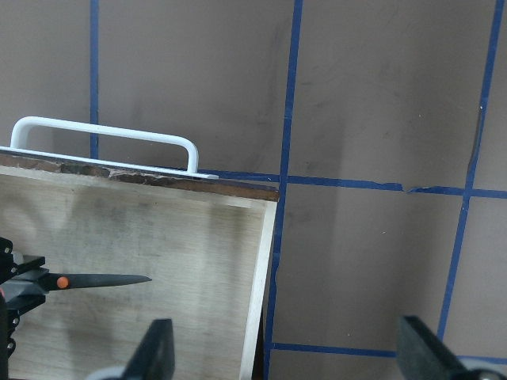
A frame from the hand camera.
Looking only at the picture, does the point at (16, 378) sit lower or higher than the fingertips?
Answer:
lower
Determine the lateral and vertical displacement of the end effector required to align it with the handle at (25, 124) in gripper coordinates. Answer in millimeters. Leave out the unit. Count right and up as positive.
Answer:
(-211, 100)
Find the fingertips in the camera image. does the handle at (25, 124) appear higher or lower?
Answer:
higher
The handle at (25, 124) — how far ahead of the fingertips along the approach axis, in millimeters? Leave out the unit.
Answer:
166
